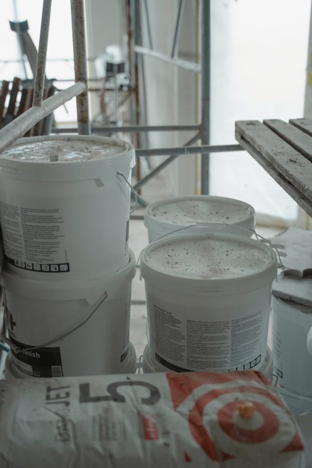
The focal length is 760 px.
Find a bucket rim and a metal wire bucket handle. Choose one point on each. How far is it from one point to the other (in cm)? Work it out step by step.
Bucket rim: at (205, 280), depth ≈ 158.1 cm
Metal wire bucket handle: at (226, 224), depth ≈ 195.1 cm
Difference across the image ≈ 14.5 cm
Depth difference = 195.1 − 158.1 = 37.0 cm
Straight-line distance = √(difference across the image² + depth difference²) = √(14.5² + 37.0²) = 39.7 cm
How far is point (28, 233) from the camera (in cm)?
162.2
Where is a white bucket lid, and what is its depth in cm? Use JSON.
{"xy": [208, 264], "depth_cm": 171.4}
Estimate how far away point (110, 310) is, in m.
1.747
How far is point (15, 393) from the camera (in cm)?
140.9
